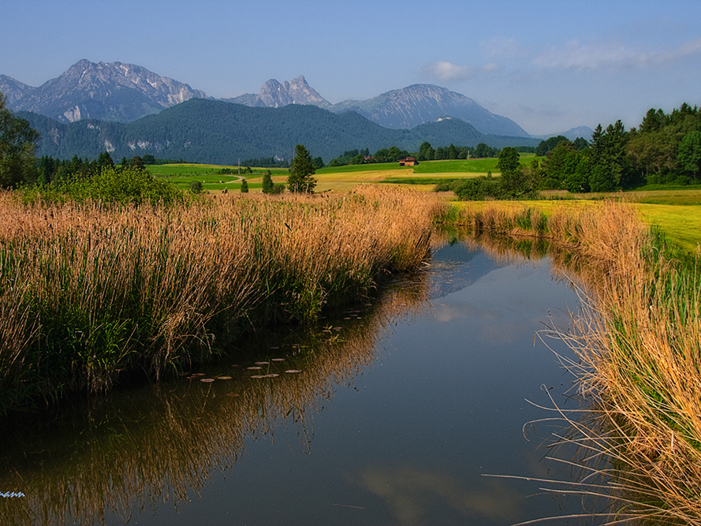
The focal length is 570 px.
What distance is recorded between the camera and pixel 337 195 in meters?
17.0

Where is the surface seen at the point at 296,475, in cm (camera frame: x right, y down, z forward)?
(-46, 181, 486)

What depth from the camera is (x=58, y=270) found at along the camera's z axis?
241 inches

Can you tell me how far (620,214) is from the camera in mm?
15777

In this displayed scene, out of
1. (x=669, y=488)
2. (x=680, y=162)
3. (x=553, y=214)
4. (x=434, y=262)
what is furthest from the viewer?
(x=680, y=162)

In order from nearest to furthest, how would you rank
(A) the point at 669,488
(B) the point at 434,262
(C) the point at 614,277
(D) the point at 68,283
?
(A) the point at 669,488 < (D) the point at 68,283 < (C) the point at 614,277 < (B) the point at 434,262

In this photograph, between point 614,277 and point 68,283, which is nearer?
point 68,283

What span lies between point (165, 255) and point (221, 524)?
4.14m

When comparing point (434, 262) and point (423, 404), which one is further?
point (434, 262)

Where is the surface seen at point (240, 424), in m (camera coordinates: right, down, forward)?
(-1.14, 1.66, 5.87)

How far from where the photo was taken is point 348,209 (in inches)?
576

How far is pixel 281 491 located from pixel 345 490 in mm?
519

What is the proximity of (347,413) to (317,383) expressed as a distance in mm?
989

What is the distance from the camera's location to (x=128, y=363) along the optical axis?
6.73 meters

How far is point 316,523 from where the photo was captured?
4.22m

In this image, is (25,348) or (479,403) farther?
(479,403)

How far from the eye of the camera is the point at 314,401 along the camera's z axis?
6539 mm

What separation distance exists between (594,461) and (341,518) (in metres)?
2.51

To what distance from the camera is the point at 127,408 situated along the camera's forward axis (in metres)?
6.06

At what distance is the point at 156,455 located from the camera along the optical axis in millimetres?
5212

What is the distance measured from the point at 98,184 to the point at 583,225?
13844mm

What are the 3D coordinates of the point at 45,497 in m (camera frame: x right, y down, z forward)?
(-2.39, 1.83, 4.42)

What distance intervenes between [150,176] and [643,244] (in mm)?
10992
